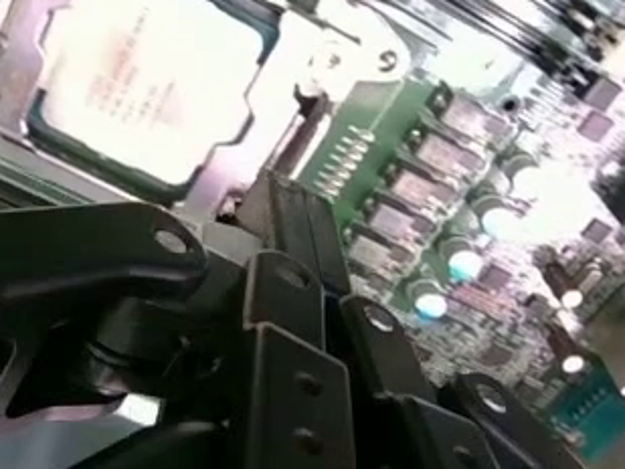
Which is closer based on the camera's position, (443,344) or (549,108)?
(549,108)

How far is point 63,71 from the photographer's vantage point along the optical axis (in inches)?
7.04

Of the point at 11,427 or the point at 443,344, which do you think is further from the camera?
the point at 443,344

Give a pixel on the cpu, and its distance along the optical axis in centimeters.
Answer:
[152,69], 18.0 centimeters

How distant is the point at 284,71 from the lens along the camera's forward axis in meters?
0.184

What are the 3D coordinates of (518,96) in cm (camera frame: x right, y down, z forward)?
(4.8, -3.3, 19.8)

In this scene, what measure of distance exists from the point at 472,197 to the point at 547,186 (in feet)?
0.061

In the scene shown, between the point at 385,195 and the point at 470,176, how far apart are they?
0.022 m

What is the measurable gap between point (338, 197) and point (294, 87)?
33mm

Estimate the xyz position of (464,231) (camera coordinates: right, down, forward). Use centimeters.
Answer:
(3.9, -0.1, 21.4)

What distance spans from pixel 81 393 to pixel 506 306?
14.9 cm

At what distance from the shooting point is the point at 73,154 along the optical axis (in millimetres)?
191

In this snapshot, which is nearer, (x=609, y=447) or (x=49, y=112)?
(x=49, y=112)

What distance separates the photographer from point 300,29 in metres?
0.180

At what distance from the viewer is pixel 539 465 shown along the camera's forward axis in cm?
10.9

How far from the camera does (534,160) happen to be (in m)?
0.206

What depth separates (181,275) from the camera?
107mm

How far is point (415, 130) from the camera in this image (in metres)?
0.200
